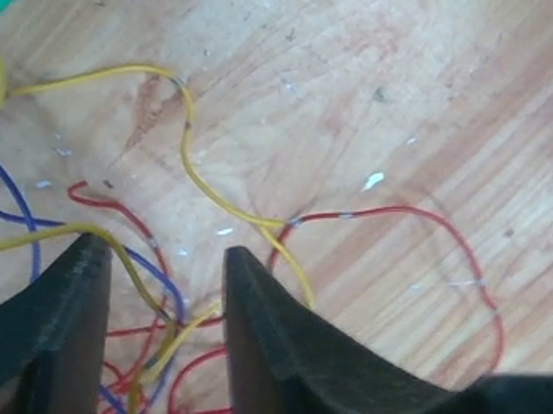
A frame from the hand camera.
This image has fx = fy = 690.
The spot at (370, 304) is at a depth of 9 in.
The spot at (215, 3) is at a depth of 7 in.
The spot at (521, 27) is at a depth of 8 in.
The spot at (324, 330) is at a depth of 4 in.
